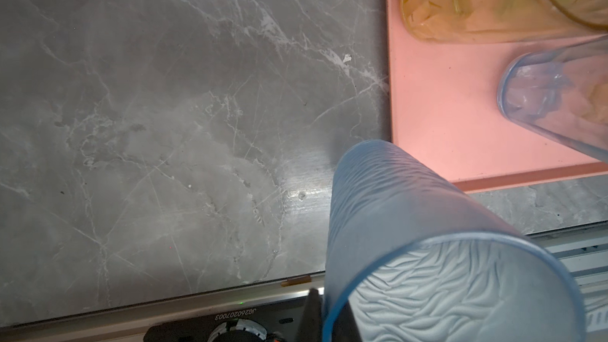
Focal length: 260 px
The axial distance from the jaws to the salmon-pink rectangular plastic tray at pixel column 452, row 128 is 16.5 cm.
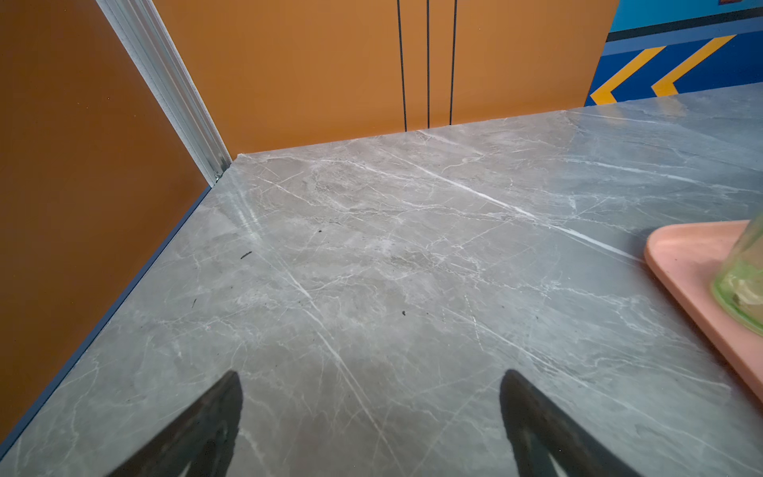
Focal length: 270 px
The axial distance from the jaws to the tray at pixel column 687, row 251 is 10.7 cm.
